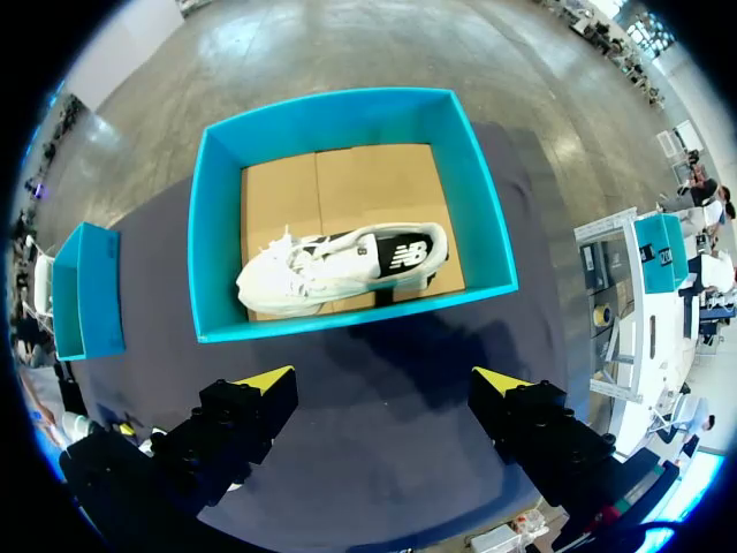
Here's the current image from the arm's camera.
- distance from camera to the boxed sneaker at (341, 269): 26 cm
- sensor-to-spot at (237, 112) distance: 104 cm
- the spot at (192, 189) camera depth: 22 cm
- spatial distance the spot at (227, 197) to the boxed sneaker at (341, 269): 24 cm
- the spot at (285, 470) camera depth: 33 cm
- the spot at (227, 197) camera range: 31 cm
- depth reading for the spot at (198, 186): 22 cm
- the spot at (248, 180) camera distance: 36 cm
